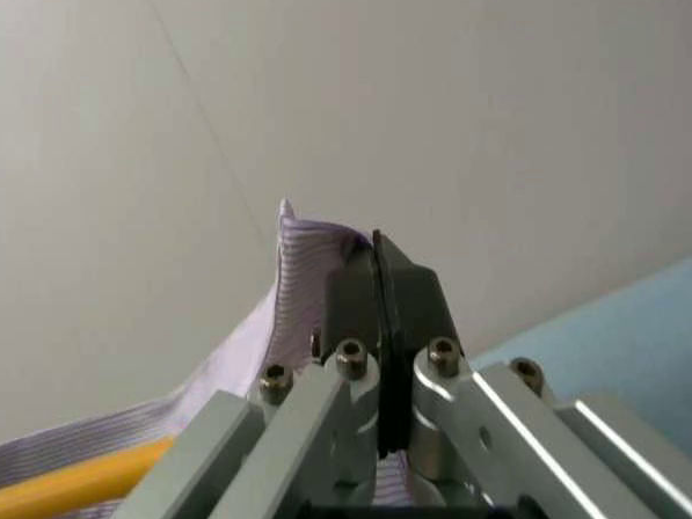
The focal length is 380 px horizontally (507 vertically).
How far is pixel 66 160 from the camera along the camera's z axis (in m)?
0.64

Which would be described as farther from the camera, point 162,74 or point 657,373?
point 162,74

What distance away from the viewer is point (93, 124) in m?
0.61

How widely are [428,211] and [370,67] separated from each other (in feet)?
0.52

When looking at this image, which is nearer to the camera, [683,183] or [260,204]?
[683,183]

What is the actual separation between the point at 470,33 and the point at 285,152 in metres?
0.27

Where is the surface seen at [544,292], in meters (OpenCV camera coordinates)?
(0.249, 0.031, 0.477)

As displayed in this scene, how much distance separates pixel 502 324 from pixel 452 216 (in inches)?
5.05

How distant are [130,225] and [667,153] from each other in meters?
0.76

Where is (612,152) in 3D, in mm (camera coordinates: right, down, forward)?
(294, -89, 420)

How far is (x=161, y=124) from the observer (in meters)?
0.58

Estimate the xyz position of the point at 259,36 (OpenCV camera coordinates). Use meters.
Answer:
(-0.120, -0.231, 0.517)

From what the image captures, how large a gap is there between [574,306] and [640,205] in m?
0.11

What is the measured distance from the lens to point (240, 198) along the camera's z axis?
0.59 m

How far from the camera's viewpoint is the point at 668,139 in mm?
401

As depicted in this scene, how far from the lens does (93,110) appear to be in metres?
0.60

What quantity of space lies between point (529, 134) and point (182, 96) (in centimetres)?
48.5

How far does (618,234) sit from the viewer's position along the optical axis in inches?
17.12

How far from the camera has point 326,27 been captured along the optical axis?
19.17 inches

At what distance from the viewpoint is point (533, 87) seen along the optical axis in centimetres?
43.2
